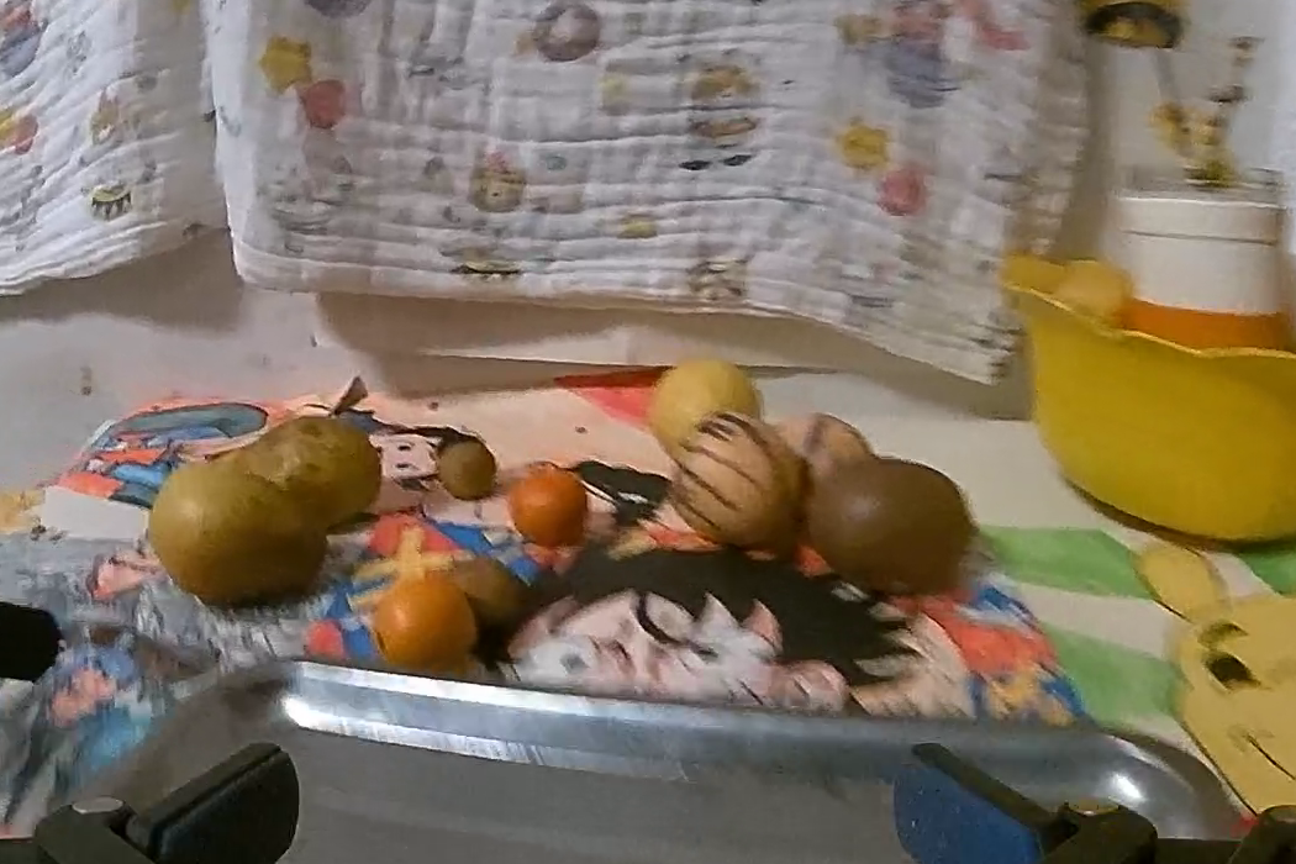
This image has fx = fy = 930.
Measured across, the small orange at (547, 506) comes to 33mm.
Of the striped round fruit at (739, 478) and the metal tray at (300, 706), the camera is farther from the striped round fruit.
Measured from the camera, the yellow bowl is 311mm away.
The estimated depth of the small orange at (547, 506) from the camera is 380mm.
